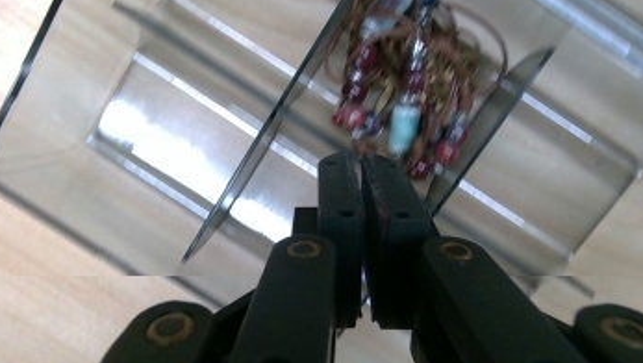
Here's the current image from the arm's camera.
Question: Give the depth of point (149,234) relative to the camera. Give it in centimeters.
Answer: About 16.3 cm

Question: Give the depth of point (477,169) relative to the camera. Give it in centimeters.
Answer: About 14.8 cm

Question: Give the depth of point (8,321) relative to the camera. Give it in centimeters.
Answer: About 17.6 cm

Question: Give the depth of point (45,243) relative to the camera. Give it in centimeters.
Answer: About 16.8 cm

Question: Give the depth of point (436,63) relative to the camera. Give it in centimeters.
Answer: About 12.8 cm

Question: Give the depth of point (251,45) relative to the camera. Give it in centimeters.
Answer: About 14.5 cm

